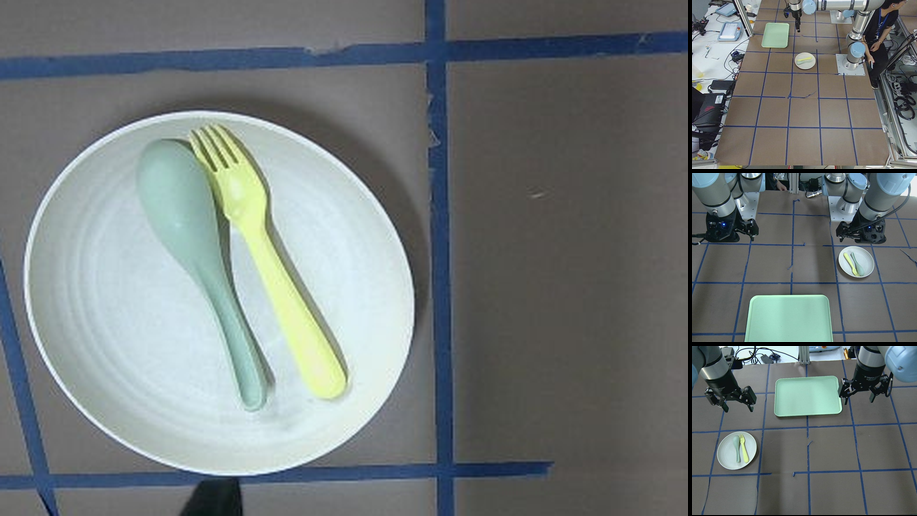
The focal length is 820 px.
Question: If I'm looking through this camera, how far away is pixel <67, 11>? (Unit: inches)
Answer: 16.4

Question: does the pale-yellow fork at <271, 283> sit closer to the lens than pixel <202, 513> does
Answer: no

Question: camera to pixel <239, 285> distance pls
(Unit: inches)
Answer: 17.7

